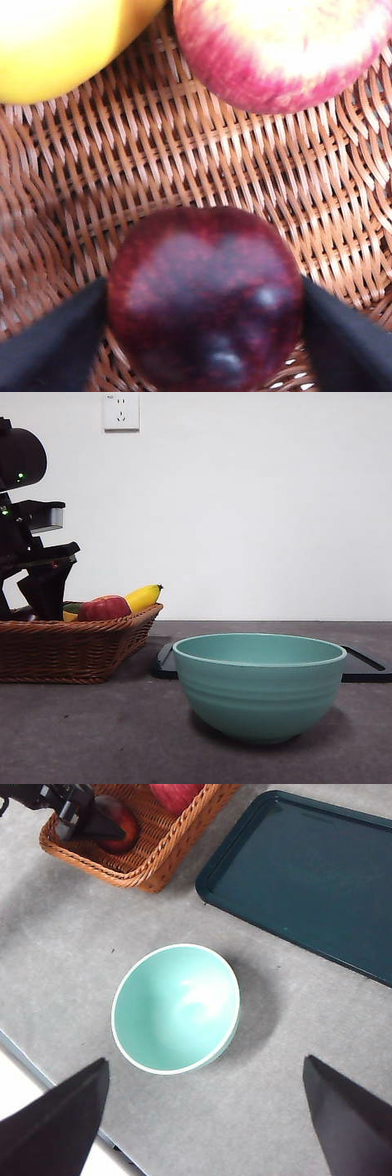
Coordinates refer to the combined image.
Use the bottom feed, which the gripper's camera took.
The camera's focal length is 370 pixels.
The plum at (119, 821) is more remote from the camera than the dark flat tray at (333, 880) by 7.6 cm.
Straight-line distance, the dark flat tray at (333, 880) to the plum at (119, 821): 26.0 cm.
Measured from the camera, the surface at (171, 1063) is 33.9 cm away.
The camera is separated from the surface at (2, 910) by 54.1 cm.
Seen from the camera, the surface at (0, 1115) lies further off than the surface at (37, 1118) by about 32.3 cm.
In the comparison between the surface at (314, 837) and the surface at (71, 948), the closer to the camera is the surface at (314, 837).
